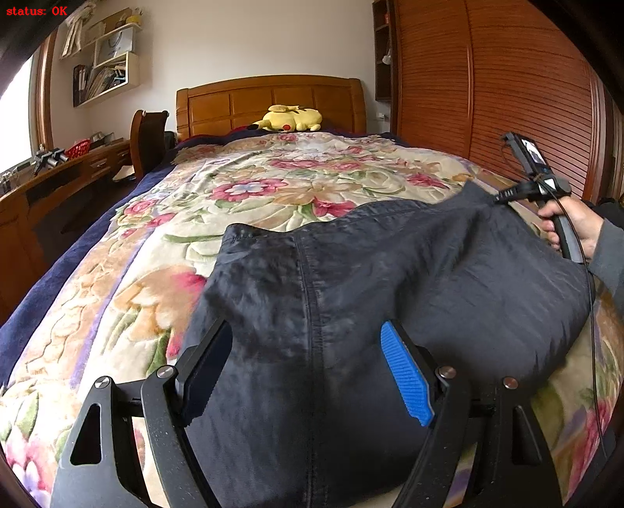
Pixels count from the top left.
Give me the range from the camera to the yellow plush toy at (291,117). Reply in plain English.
The z-distance from the camera to the yellow plush toy at (291,117) is 131.7 cm.
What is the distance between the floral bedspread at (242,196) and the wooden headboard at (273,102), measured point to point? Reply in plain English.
The distance of the floral bedspread at (242,196) from the wooden headboard at (273,102) is about 131.3 cm.
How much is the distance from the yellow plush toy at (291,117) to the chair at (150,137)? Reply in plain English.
The distance of the yellow plush toy at (291,117) from the chair at (150,137) is about 84.6 cm.
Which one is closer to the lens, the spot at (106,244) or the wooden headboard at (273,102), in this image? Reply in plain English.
From the camera's viewpoint, the closer of the spot at (106,244) and the wooden headboard at (273,102) is the spot at (106,244).
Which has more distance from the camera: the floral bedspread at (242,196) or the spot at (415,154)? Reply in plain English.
As for the spot at (415,154) and the floral bedspread at (242,196), the farther away is the spot at (415,154).
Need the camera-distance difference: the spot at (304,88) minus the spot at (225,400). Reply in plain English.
Relative to the camera, the spot at (304,88) is deeper than the spot at (225,400) by 128.4 cm.
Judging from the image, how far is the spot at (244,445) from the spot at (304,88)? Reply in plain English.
A straight line from the spot at (244,445) to the spot at (304,88) would be 189.1 cm long.
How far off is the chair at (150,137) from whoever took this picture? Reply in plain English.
The chair at (150,137) sits 88.2 cm from the camera.
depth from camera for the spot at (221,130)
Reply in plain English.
In camera coordinates, the spot at (221,130) has a depth of 139.4 cm.
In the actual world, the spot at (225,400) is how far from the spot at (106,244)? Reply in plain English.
distance from the spot at (225,400) to the spot at (106,244) is roughly 44.0 cm
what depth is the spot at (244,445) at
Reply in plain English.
From the look of it, the spot at (244,445) is 10.9 cm from the camera.
